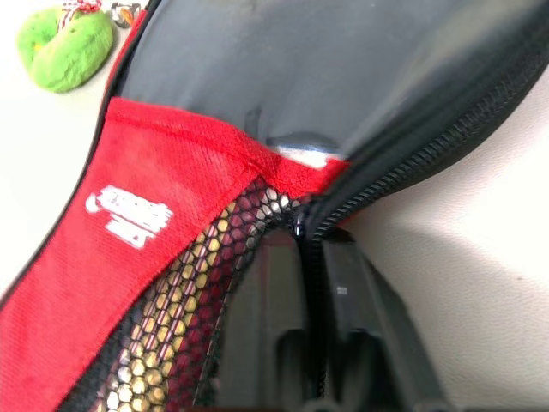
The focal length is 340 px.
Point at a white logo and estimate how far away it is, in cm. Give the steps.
Position in the image: (138, 219)
Edges: (113, 234), (136, 195)
Size in pixels = √((136 - 113)² + (234 - 195)²) = 45 px
Actual size ≈ 1.4 cm
Distance = focal length × actual size / size in pixels = 340 × 1.4 / 45 = 10.6 cm
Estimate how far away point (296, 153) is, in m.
0.101
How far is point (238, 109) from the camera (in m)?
0.120
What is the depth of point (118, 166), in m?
0.119
